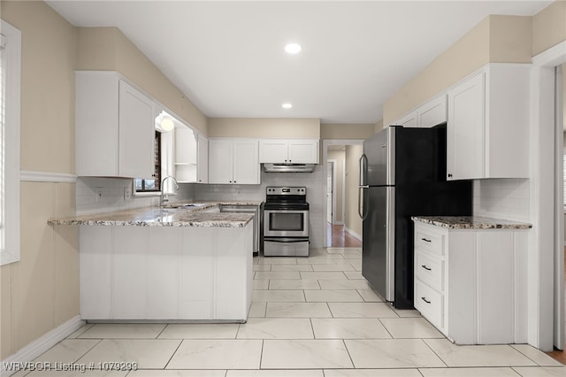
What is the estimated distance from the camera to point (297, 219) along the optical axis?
17.6 ft

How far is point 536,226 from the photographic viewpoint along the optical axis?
222 cm

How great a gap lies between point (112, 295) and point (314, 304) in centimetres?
179

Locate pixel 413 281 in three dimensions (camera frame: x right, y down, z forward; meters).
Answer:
(1.24, 0.89, 2.92)

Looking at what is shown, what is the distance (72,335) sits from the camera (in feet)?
7.69

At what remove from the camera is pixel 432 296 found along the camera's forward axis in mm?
2514

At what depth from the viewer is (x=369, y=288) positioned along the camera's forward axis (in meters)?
3.53

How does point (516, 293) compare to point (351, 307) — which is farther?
point (351, 307)

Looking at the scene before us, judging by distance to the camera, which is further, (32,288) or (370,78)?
(370,78)

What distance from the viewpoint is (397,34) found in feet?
8.52

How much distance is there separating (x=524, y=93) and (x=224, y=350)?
2918mm

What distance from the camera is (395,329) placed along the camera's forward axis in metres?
2.50

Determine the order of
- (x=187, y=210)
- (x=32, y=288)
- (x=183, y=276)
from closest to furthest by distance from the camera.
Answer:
(x=32, y=288) → (x=183, y=276) → (x=187, y=210)

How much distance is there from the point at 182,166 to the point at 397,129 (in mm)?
3441

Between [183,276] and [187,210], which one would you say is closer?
[183,276]

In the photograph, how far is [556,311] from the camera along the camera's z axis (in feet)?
7.36

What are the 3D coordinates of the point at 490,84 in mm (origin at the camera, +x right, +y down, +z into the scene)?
(1570, -787, 2332)

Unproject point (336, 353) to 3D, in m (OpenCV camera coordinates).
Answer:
(0.37, 1.13, 2.12)

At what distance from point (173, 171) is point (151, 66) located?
1.97 metres

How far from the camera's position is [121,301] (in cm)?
251

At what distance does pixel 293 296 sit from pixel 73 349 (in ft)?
6.35

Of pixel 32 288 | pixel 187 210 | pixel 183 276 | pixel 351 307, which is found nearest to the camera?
pixel 32 288

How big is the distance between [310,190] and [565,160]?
15.6 feet
